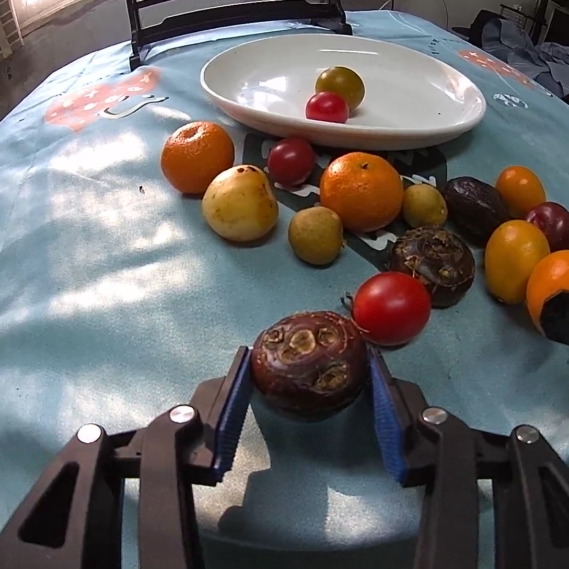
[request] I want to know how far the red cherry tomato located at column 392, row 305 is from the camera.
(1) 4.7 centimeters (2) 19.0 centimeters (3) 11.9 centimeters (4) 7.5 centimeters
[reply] 3
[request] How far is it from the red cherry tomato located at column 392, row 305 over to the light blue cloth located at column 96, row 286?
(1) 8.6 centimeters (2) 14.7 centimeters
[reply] 2
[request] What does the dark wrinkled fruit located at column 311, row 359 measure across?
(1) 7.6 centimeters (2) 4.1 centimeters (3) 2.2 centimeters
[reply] 2
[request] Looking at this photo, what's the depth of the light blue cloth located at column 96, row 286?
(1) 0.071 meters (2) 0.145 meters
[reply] 2
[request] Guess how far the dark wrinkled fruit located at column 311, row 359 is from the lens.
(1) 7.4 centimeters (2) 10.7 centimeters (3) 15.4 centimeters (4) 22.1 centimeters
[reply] 2
